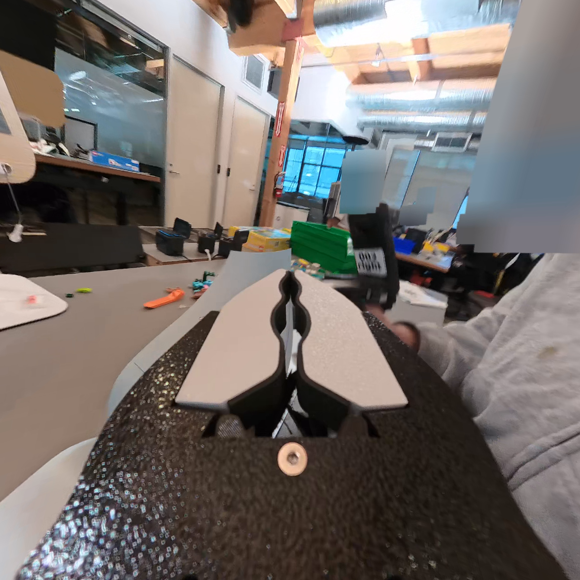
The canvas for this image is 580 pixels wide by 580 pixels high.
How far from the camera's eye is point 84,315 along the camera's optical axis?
33.5 cm

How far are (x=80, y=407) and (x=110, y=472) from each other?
0.229m

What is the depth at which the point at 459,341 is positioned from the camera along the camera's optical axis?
32.1 centimetres

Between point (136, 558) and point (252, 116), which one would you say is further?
point (252, 116)

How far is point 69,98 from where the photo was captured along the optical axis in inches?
110.32

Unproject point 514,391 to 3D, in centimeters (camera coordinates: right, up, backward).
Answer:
(20.1, -9.0, -21.7)

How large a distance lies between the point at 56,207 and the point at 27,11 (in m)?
0.771

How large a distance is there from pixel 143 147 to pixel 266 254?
4480 millimetres

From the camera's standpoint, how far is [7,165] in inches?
12.02

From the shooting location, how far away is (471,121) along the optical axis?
14.110 ft

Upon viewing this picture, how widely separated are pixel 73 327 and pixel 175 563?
0.374 meters

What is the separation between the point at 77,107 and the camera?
9.438 ft

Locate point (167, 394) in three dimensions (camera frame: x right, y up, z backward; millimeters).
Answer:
(-33, -28, -65)

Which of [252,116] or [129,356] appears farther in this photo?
[252,116]

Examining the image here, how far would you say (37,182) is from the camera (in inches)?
50.61

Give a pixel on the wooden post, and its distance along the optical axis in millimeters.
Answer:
[282, 157], 3844 millimeters

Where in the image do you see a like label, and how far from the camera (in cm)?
(370, 262), 28.0 cm

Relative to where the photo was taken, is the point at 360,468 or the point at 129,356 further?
the point at 129,356

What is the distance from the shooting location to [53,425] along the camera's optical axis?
19.5 cm
